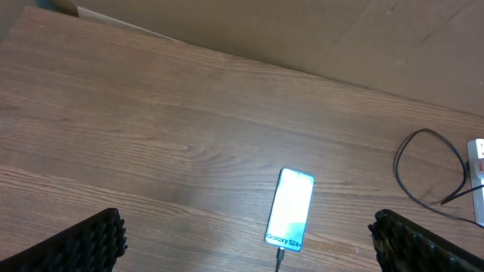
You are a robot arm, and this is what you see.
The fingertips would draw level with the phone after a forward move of thirty-one centimetres.
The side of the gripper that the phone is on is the right.
